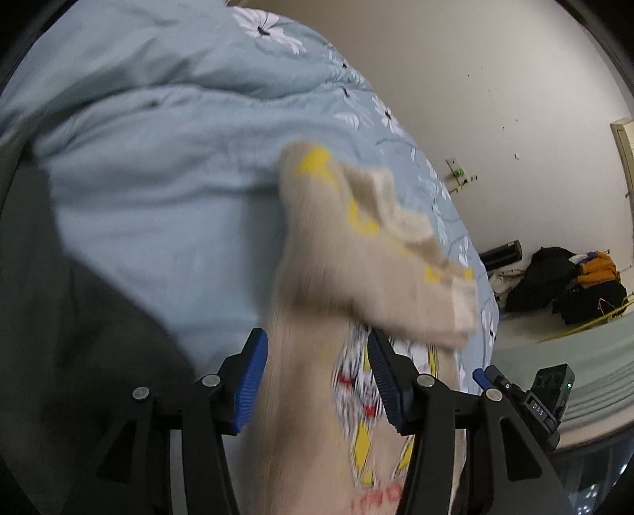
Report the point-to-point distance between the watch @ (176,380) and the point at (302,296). This photo doesn't show any watch.
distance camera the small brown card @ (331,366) I can't tell, because I don't see any small brown card.
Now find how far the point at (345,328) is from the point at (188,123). 22cm
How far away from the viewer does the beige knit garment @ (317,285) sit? 15cm
